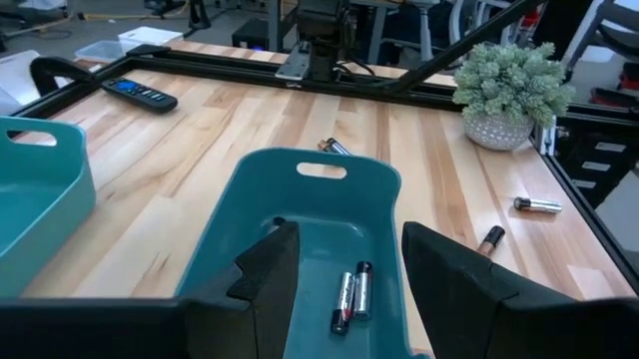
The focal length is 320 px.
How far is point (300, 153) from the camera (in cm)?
30.7
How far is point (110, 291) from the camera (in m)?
0.266
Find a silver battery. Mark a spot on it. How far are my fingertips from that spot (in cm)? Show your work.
Where the fingertips would meet: at (352, 239), depth ≈ 11.0 cm
Silver battery: at (531, 204), depth ≈ 38.2 cm
Forward = object depth − fingertip depth = 38.2 − 11.0 = 27.2 cm
Right of the fingertips ≈ 23.9 cm
Down from the fingertips ≈ 0.8 cm
Straight-line distance = √(forward² + right² + down²) = √(27.2² + 23.9² + 0.8²) = 36.2 cm
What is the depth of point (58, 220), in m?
0.273
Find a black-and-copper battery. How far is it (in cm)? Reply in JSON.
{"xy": [493, 235], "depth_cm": 33.3}
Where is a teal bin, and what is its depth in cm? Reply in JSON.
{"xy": [342, 208], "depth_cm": 33.3}
